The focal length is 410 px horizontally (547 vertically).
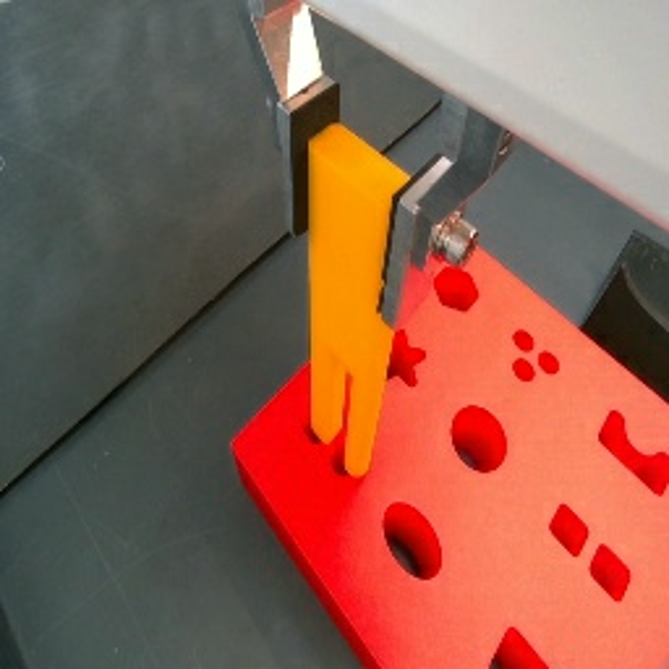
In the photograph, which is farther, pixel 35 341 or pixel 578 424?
pixel 35 341

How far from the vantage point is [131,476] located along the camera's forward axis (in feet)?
0.967

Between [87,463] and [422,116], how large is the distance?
1.460 feet

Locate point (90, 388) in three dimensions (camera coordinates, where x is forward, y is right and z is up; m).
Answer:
(0.309, -0.180, -0.029)

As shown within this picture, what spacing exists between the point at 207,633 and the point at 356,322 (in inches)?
7.39

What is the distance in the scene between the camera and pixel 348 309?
0.163 metres

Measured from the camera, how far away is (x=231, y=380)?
0.332 meters

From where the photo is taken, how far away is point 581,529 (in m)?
0.240

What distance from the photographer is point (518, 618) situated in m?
0.215

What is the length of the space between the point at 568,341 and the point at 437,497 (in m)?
0.141

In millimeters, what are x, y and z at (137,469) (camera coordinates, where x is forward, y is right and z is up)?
(298, -139, -72)

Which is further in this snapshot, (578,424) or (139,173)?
(139,173)

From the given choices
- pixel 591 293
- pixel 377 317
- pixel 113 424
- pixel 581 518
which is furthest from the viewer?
pixel 591 293

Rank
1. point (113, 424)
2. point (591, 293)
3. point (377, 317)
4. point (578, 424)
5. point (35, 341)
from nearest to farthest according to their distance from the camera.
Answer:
point (377, 317) → point (578, 424) → point (35, 341) → point (113, 424) → point (591, 293)

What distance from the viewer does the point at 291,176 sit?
140 millimetres

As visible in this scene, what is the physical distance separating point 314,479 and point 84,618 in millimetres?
159

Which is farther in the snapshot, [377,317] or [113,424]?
[113,424]

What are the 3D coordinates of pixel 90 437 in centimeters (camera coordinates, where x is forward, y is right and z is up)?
(30.8, -17.9, -5.7)

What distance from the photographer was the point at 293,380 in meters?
0.278

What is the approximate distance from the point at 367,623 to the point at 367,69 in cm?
39.6

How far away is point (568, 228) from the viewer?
1.386 ft

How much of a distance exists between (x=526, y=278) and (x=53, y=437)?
414 mm

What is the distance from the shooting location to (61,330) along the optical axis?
29.8 cm
